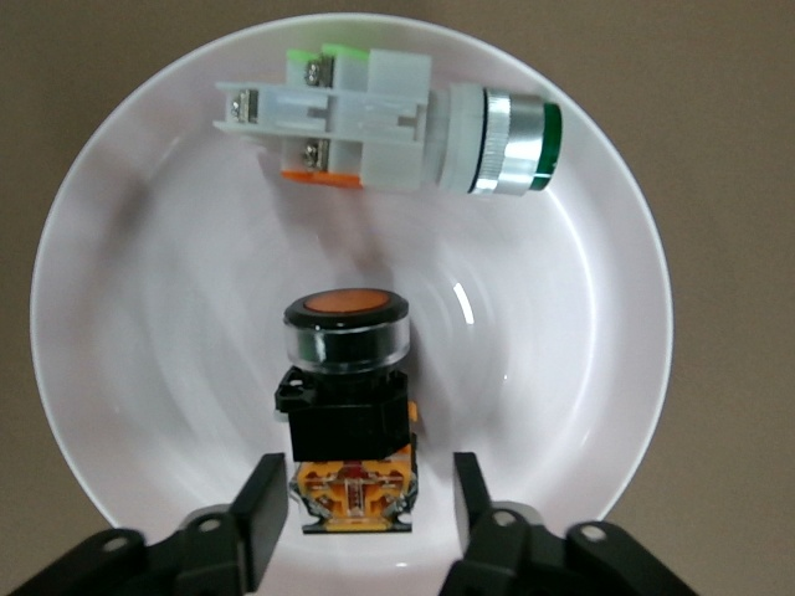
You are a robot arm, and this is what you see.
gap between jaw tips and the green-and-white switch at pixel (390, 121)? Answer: ~11.5 cm
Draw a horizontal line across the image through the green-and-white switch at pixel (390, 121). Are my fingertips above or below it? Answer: Below
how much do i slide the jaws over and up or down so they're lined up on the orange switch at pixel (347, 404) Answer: Left 0.4 cm and up 3.6 cm
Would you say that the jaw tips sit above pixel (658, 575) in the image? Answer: Yes
